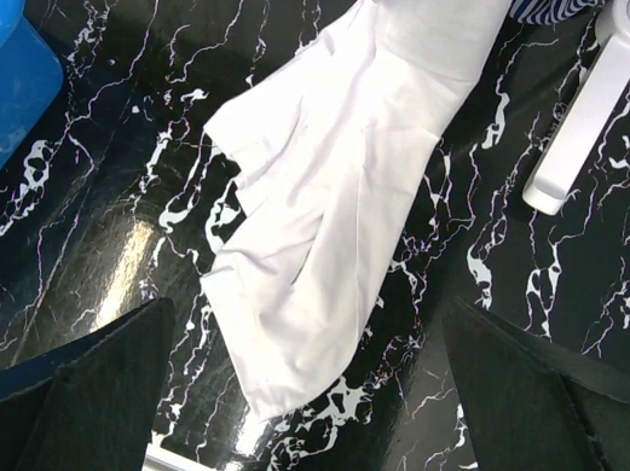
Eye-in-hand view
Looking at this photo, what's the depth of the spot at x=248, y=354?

Roughly 14.9 inches

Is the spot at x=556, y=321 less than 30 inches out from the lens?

Yes

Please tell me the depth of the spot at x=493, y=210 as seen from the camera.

Roughly 15.7 inches

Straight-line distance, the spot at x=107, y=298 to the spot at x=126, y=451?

Roughly 12.4 inches

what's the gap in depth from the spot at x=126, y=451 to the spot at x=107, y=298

Roughly 11.3 inches

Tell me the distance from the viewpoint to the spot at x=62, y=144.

Roughly 16.1 inches

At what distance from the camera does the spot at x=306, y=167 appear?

Roughly 15.2 inches

